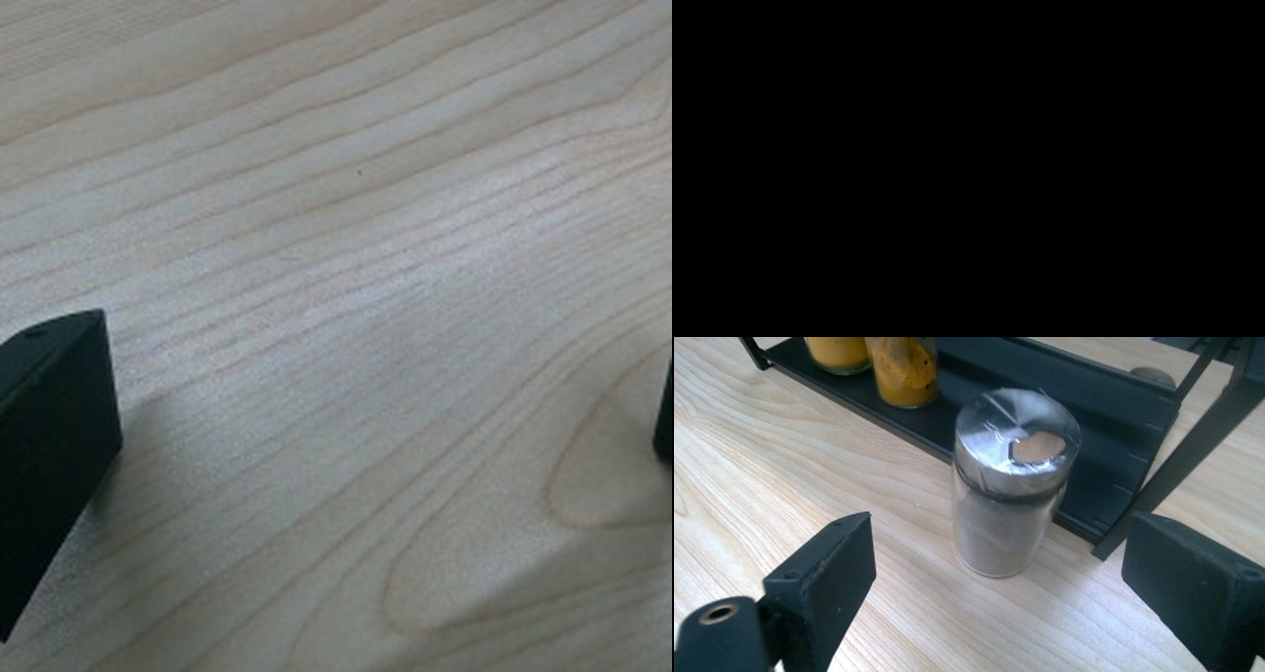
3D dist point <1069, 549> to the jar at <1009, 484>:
11.7 cm.
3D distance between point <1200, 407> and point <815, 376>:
40.1 cm.
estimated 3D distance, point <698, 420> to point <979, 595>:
31.5 cm.
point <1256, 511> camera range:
24.1 cm.
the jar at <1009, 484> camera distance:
12.4 cm.
